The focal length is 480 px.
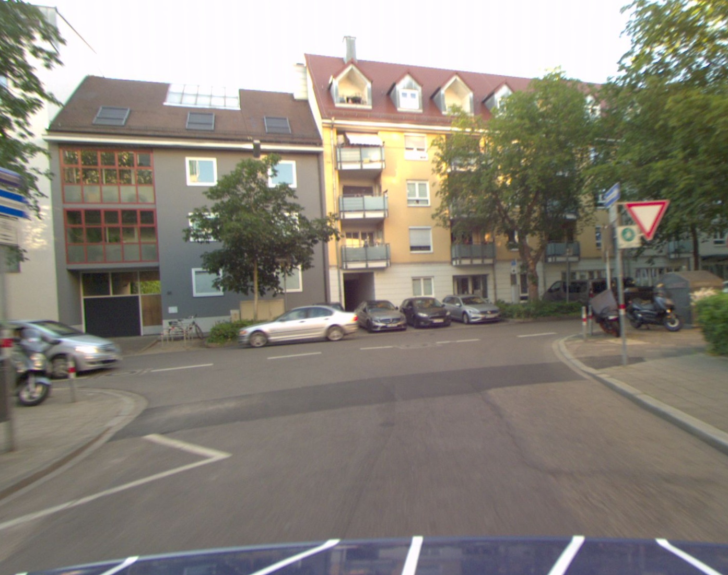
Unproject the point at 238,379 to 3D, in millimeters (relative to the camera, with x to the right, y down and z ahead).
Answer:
(-2776, 2103, 11220)

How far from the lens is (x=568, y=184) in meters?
24.8

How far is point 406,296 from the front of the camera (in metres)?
28.4

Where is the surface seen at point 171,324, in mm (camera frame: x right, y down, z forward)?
(-8718, 1739, 23181)

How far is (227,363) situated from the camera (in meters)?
14.4

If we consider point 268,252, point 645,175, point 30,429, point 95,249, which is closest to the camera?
point 30,429

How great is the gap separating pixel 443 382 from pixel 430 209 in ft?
70.0

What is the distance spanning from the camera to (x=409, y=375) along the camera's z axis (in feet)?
31.9

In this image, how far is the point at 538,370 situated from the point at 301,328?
1002 cm

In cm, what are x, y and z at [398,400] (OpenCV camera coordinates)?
(57, 173, 726)

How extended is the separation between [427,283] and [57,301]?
62.7 feet

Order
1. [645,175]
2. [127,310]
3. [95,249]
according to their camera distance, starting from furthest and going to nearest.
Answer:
1. [127,310]
2. [95,249]
3. [645,175]

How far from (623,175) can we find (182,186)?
2104cm

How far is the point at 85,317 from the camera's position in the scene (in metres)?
26.8

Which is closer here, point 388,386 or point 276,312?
point 388,386

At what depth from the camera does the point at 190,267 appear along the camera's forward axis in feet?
85.4

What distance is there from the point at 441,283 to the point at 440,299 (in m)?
1.00

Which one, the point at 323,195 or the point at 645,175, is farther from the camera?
the point at 323,195

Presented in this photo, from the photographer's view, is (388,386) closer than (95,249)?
Yes

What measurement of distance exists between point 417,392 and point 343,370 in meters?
3.39

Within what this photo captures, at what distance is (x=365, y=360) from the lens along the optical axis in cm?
1249

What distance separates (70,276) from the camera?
83.6 feet

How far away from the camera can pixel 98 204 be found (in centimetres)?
2530
